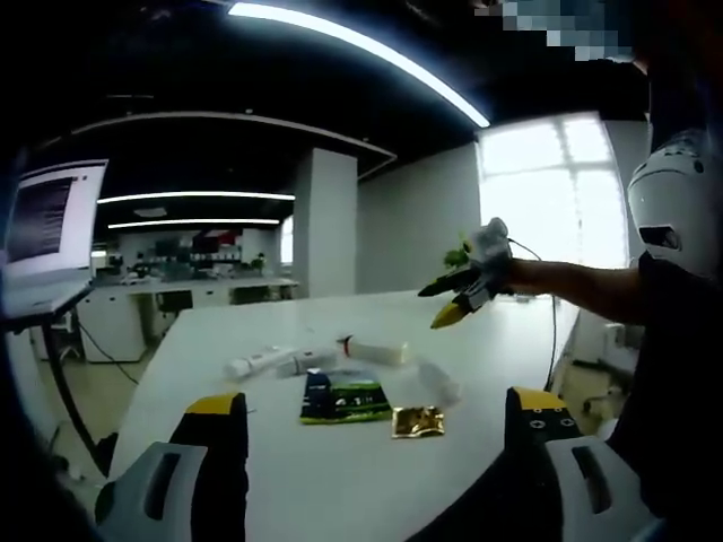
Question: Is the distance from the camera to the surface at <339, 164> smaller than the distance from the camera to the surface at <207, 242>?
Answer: yes

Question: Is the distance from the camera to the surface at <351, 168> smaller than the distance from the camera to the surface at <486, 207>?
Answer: no

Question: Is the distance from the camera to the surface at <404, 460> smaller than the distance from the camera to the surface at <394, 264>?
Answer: yes

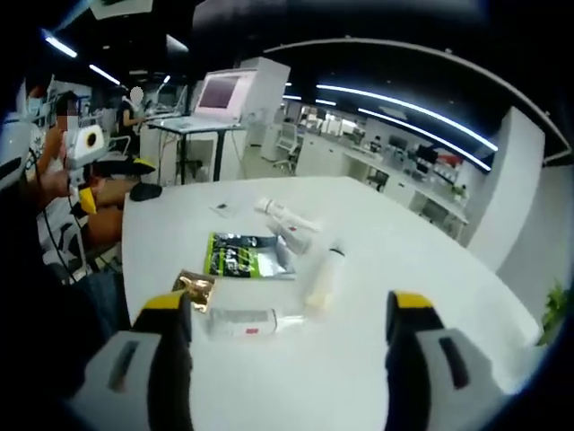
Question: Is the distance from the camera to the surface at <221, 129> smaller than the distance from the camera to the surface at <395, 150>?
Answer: yes

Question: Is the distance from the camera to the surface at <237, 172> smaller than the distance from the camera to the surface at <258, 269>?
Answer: no

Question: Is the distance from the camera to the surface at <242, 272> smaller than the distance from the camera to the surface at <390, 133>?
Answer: yes

